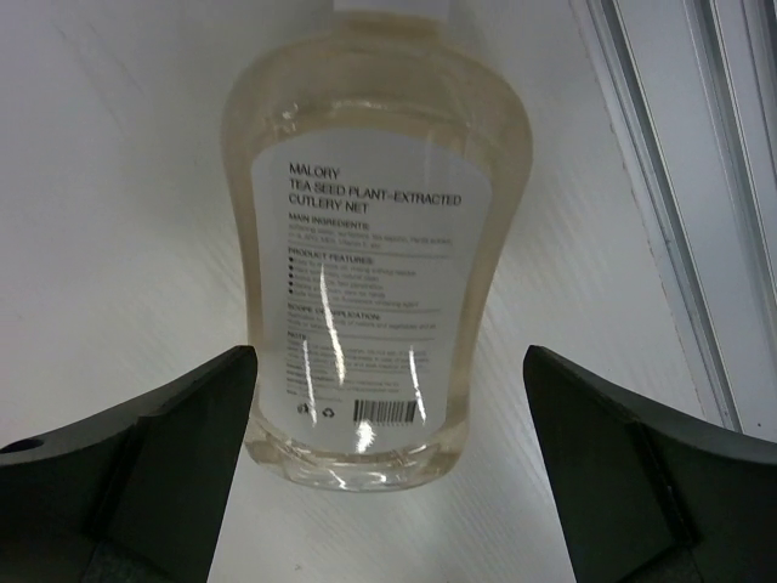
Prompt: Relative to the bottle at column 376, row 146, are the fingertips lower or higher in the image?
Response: lower

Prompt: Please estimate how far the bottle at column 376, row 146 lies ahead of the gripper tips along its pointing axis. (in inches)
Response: 1.1 in

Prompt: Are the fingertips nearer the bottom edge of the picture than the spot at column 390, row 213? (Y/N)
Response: Y

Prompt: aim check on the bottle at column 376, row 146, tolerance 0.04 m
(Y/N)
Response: N

